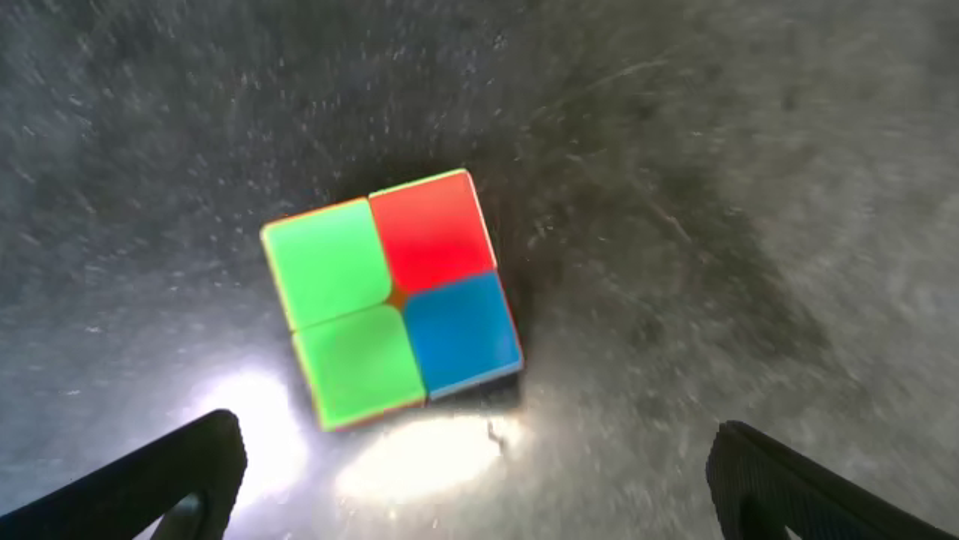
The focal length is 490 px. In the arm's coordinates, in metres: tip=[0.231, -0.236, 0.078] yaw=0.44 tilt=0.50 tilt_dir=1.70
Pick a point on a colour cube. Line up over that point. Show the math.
Colour cube: at (393, 294)
Spot straight below the gripper: (461, 391)
Offset right in the image ≈ -0.018 m
Offset up in the image ≈ 0.025 m
Image right, in the arm's axes = (cos(yaw), sin(yaw)) = (cos(0.44), sin(0.44)) = (0.905, 0.426)
Image up, in the arm's axes = (-sin(yaw), cos(yaw)) = (-0.426, 0.905)
Move = offset right × image right + offset up × image up = -0.018 × (0.905, 0.426) + 0.025 × (-0.426, 0.905) = (-0.027, 0.015) m
Target = tip + move = (0.231, -0.236) + (-0.027, 0.015) = (0.204, -0.221) m
Distance to move = √((-0.027)² + 0.015²) = 0.031 m
Already lined up (within 0.02 m)? 0.031 ≥ 0.02, so no
